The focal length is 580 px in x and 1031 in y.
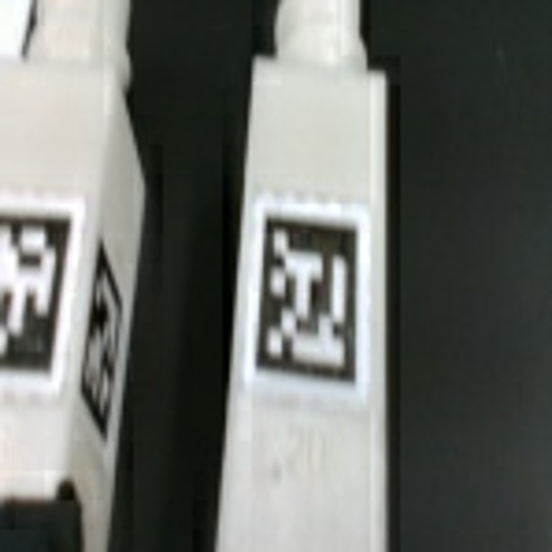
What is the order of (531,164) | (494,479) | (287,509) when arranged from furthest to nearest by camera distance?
(531,164) → (494,479) → (287,509)

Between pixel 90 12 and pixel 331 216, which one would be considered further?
pixel 90 12

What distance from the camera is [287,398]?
114 millimetres

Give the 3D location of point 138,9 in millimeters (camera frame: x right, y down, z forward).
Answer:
(-41, -45, 175)

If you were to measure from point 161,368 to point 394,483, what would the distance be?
2.32 inches

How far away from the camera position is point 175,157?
0.532ft

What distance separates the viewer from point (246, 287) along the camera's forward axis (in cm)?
12.1

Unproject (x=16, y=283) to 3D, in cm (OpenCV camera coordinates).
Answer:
(-5.3, 0.1, 12.1)

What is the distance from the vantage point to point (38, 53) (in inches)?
5.59

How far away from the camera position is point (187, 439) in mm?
142

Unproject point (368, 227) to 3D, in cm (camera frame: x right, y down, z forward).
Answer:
(2.0, -0.6, 12.4)

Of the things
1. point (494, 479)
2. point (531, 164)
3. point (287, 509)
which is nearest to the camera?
point (287, 509)

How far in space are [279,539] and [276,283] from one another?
0.096 ft

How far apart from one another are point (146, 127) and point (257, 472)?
0.254 ft

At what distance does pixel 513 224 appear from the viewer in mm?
156

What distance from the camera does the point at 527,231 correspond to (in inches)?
6.13

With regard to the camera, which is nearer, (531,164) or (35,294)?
(35,294)

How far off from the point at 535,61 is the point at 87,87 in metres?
0.12

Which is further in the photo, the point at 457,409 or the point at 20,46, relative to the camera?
the point at 20,46

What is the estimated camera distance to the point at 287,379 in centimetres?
11.5

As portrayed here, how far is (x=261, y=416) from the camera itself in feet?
0.37

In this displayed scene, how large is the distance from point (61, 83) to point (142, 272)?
1.37 inches

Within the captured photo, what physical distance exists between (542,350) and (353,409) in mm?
63
